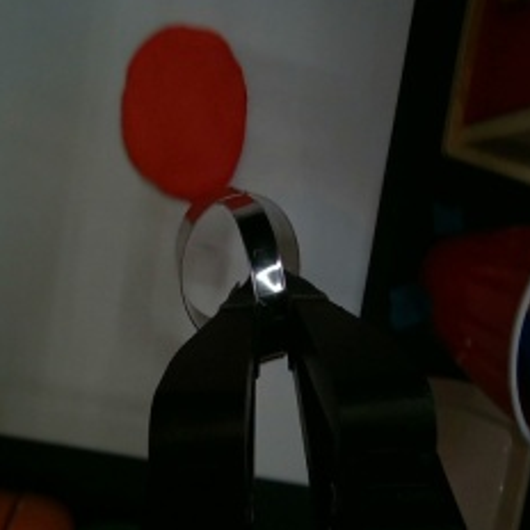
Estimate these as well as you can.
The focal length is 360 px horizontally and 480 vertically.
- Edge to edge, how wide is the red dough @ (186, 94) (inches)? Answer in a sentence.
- The red dough @ (186, 94) has a width of 3.1 inches.
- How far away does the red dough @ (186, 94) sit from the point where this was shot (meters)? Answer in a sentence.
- Seen from the camera, the red dough @ (186, 94) lies at a depth of 0.228 meters.
